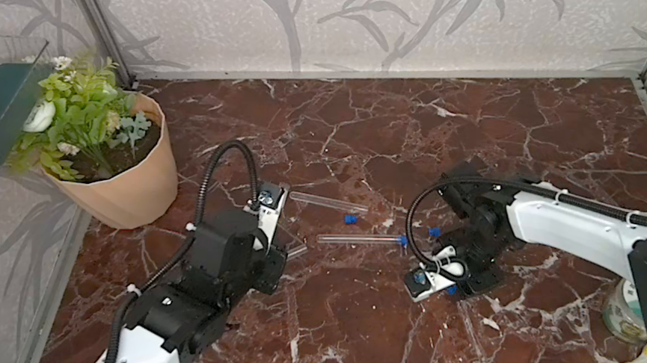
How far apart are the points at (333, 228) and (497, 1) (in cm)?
56.8
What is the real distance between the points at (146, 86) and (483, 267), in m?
0.836
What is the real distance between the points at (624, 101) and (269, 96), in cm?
77.4
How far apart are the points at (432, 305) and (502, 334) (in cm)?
11.6
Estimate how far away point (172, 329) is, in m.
0.550
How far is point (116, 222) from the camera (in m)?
0.961
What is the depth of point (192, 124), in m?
1.152
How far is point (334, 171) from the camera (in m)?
1.068
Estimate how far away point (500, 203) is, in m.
0.664
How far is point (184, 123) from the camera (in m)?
1.152
